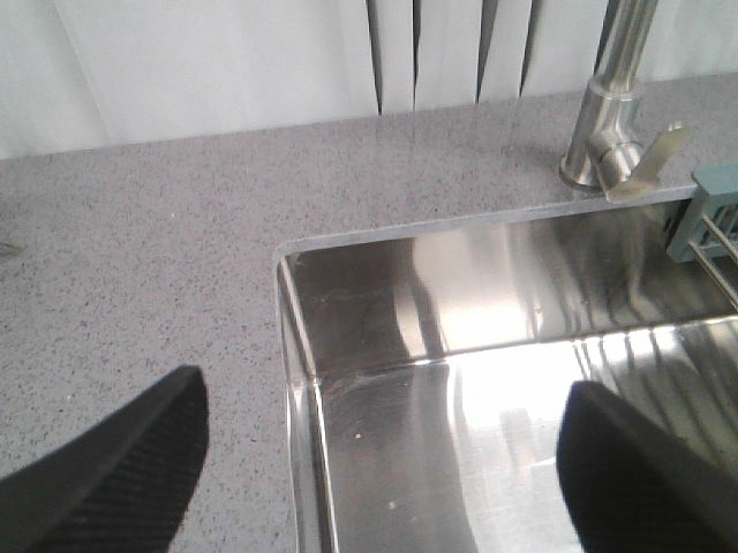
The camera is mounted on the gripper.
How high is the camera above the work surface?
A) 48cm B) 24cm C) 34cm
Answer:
C)
